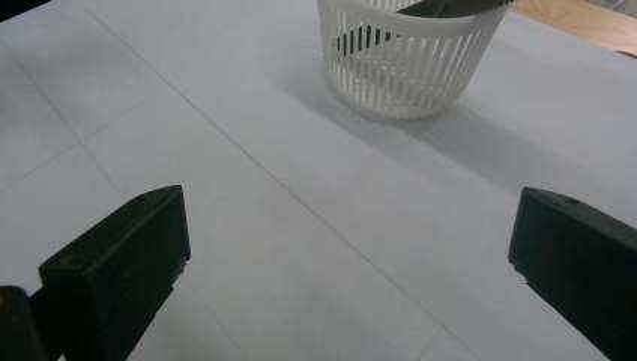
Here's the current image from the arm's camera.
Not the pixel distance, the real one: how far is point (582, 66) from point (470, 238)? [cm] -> Best guess: 20.5 centimetres.
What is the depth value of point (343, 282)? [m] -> About 0.206 metres.
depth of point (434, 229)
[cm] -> Estimated at 21.9 centimetres.
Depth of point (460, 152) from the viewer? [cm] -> I'd estimate 24.9 centimetres.
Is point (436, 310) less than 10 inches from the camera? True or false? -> True
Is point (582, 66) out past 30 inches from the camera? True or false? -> False
